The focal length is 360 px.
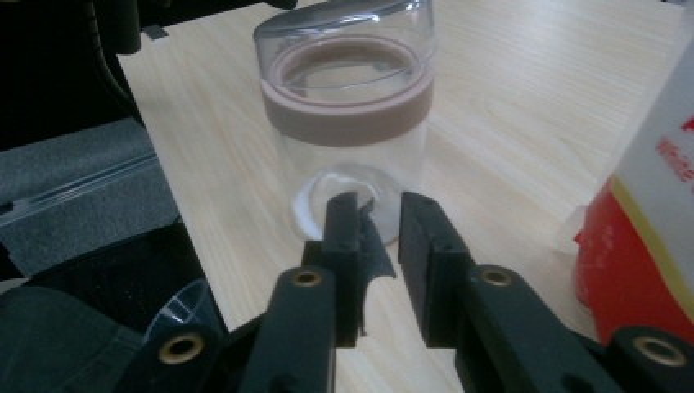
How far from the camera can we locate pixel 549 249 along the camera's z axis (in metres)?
0.195

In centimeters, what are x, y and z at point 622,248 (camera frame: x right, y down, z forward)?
(10.5, 1.9, 13.3)

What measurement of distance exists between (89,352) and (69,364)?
0.012 metres

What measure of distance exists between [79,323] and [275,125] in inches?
9.20

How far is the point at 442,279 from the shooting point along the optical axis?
0.076 meters

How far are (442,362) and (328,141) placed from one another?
11.0cm

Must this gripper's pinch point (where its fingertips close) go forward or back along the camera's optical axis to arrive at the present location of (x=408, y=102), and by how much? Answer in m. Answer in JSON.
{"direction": "forward", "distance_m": 0.025}

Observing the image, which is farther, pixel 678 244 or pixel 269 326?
pixel 678 244

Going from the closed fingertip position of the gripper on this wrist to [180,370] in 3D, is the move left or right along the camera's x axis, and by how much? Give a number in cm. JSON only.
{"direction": "left", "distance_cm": 3.4}

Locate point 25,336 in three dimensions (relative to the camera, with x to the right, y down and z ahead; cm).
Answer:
(-21.4, 9.3, 23.6)

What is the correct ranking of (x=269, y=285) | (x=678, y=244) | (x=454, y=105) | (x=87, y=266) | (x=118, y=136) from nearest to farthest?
1. (x=678, y=244)
2. (x=269, y=285)
3. (x=454, y=105)
4. (x=87, y=266)
5. (x=118, y=136)

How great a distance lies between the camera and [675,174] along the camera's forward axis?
0.113 m

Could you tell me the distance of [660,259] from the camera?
0.384ft

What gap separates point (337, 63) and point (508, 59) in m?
0.237

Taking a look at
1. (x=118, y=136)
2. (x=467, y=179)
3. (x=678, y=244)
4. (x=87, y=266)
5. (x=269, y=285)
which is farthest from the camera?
(x=118, y=136)

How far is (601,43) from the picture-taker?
0.354 metres

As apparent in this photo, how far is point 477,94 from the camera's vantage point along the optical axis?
0.306m

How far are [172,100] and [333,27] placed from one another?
0.707ft

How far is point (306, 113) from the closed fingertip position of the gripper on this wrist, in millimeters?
52

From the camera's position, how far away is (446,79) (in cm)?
32.5

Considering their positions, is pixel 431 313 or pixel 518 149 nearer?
pixel 431 313

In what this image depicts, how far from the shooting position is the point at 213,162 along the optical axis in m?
0.263

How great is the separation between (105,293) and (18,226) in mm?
946

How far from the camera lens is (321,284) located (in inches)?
2.70

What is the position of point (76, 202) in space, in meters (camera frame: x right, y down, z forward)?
(-0.791, 0.013, 1.035)

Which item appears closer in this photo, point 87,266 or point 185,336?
point 185,336

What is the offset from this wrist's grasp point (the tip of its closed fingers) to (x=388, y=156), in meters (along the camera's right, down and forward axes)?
(0.010, -0.026, 0.044)
